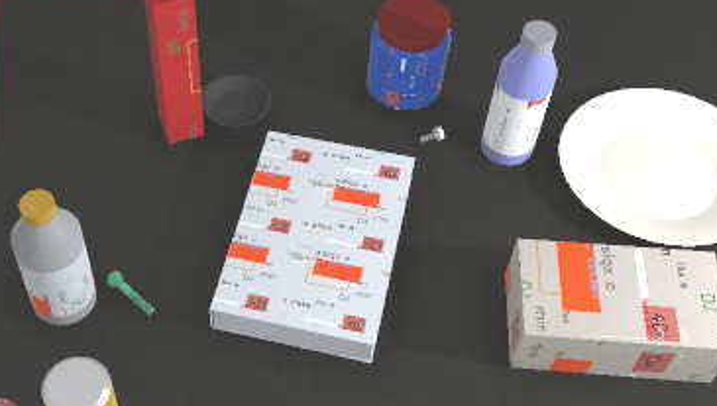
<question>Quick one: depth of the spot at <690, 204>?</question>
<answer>roughly 107.4 cm</answer>
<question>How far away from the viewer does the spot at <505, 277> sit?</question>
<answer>roughly 100.5 cm</answer>
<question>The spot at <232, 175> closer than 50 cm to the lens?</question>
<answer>no</answer>
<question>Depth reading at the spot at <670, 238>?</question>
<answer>roughly 102.9 cm</answer>
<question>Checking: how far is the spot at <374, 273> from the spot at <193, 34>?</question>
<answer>roughly 28.4 cm</answer>
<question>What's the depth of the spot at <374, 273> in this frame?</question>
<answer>roughly 95.9 cm</answer>
